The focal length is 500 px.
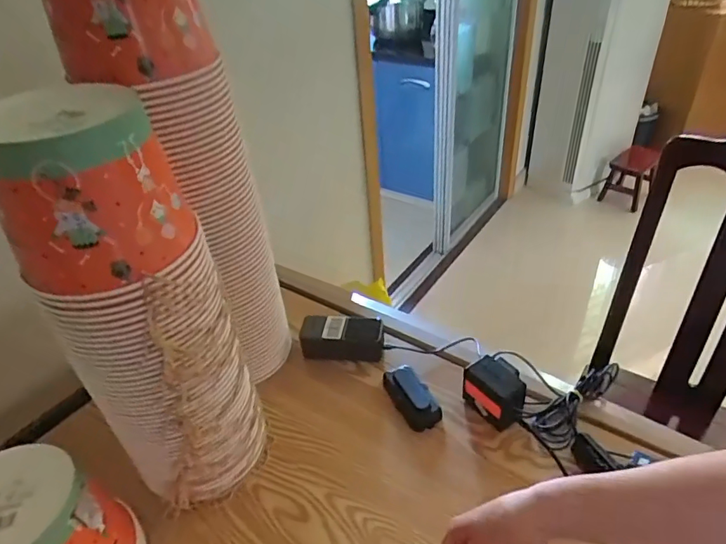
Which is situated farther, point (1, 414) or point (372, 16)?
point (372, 16)

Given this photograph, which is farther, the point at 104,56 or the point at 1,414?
the point at 1,414

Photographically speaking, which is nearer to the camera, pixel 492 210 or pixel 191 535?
pixel 191 535

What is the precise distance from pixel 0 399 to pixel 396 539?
2.101 feet

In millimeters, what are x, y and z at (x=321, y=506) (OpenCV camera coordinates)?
(-50, 292, 626)

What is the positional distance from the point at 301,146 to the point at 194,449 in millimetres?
1203

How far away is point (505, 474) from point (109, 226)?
535mm

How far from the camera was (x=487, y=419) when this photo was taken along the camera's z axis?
0.696 m

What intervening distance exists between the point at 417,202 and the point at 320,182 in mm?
1319

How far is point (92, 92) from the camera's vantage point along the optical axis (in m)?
0.451

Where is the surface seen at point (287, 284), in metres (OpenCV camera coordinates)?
(-0.145, 0.024, 0.984)

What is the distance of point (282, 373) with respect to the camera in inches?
30.78

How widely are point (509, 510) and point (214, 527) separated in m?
0.368

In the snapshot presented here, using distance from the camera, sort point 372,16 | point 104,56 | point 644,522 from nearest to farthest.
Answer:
1. point 644,522
2. point 104,56
3. point 372,16

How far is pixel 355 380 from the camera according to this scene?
783mm

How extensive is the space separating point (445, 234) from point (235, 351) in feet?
6.363

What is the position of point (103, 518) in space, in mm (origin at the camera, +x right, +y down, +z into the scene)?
(-268, 256, 536)

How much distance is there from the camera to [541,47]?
173.7cm

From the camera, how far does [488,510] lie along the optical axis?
0.436 metres

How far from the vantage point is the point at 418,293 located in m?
2.032

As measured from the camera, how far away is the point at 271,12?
1290 mm

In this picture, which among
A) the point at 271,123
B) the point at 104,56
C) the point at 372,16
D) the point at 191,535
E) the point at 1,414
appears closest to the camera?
the point at 104,56

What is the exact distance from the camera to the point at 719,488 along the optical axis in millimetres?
381
